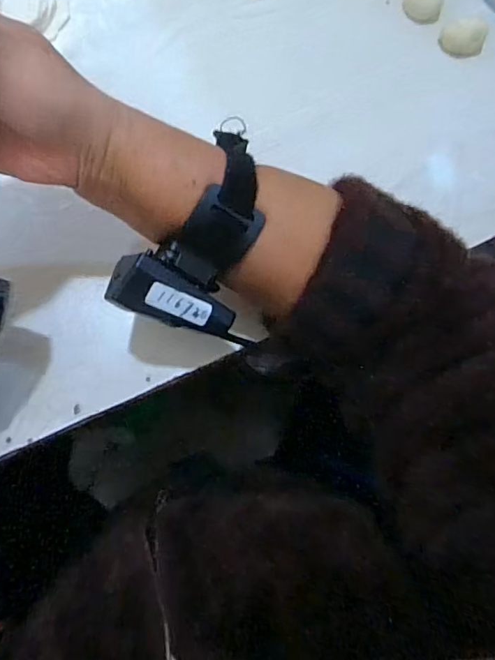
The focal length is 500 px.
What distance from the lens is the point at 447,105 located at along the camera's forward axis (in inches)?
15.40

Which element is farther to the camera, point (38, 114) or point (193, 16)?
point (193, 16)

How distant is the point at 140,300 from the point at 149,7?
0.290m

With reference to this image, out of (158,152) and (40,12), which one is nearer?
(158,152)

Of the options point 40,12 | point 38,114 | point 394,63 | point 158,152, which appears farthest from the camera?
point 394,63

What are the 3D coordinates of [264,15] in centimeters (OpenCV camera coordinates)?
(1.5, -27.3, 39.3)

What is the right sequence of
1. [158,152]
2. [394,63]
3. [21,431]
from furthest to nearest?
[394,63]
[21,431]
[158,152]

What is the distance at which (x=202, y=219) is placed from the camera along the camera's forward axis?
0.829ft

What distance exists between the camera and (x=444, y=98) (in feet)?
1.291

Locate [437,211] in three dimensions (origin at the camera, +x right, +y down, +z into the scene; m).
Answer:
(0.143, -0.092, 0.378)

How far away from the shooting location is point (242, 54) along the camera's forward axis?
38.4 cm

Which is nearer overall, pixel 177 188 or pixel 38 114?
pixel 38 114

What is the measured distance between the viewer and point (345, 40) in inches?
15.76

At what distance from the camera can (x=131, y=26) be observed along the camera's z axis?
38.0 centimetres

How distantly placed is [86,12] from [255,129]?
0.182 metres

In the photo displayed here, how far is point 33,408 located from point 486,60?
0.443 metres

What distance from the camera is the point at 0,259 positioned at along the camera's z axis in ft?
1.165

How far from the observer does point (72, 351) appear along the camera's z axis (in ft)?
1.097

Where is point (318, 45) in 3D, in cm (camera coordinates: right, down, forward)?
(6.1, -24.4, 39.5)

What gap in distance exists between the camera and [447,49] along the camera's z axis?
1.313 ft

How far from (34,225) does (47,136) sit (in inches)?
5.99

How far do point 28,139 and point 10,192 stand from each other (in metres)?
0.138

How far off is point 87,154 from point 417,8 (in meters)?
0.341
